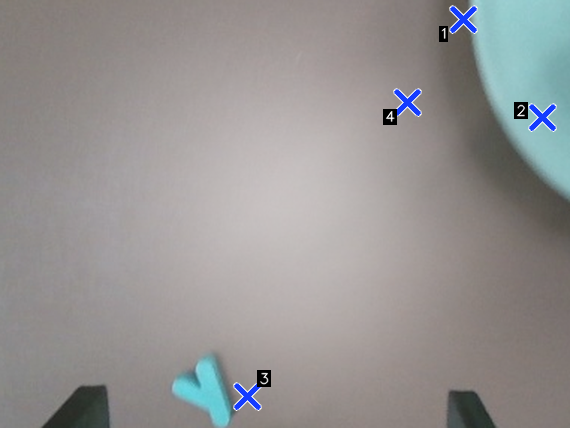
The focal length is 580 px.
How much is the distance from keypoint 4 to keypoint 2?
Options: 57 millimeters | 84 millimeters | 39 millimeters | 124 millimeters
57 millimeters
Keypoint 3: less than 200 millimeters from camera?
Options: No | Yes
No
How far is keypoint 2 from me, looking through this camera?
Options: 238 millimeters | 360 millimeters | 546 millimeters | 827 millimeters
238 millimeters
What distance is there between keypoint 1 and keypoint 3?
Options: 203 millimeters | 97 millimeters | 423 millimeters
203 millimeters
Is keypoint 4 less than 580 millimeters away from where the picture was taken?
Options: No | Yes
Yes
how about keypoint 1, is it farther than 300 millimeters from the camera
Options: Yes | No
No
